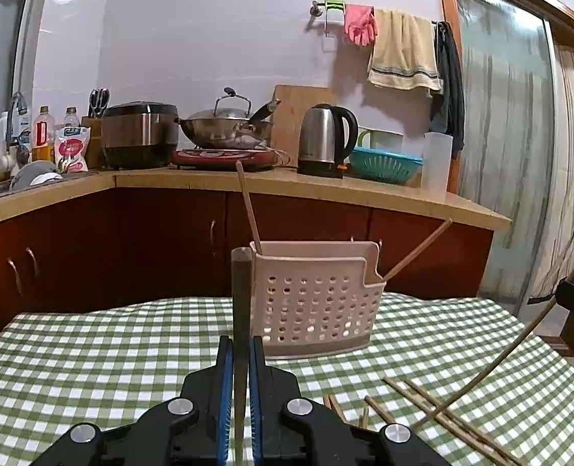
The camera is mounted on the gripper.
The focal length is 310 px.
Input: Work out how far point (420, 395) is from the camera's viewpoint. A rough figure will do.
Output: 13 inches.
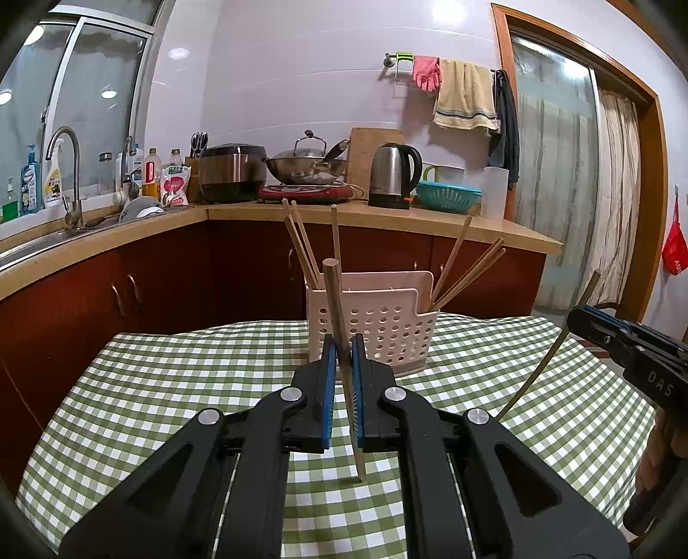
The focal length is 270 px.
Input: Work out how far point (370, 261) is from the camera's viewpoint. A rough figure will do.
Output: 29 inches.
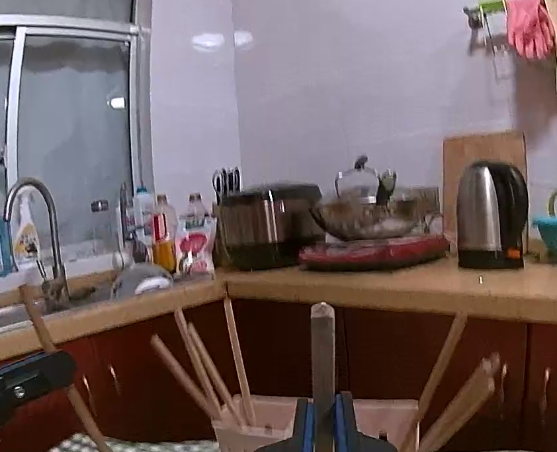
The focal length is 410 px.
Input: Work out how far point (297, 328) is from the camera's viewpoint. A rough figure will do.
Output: 34 inches.
